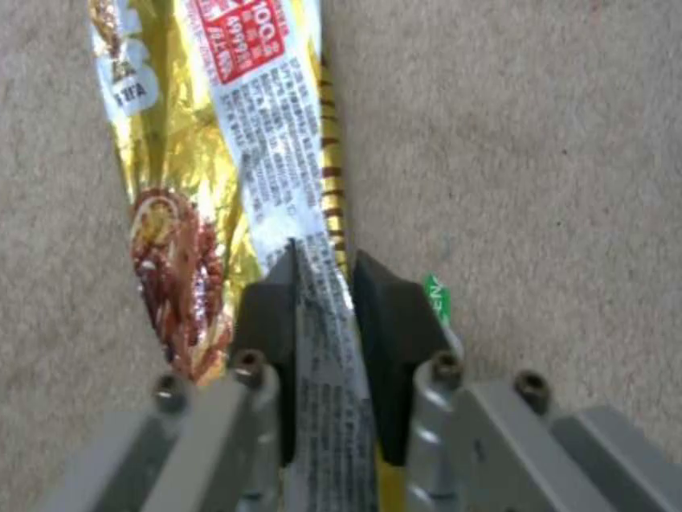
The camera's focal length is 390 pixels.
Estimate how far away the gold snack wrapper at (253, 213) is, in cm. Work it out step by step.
Actual span ~ 6.9 cm
Endpoints: (131, 233), (343, 200)
Span in pixels = sqrt((343 - 131)**2 + (233 - 200)**2) = 215 px
Distance = focal length * actual span / span in pixels = 390 * 6.9 / 215 = 12.5 cm
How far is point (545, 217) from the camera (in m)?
0.143
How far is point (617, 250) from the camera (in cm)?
14.1
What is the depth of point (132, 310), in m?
0.139
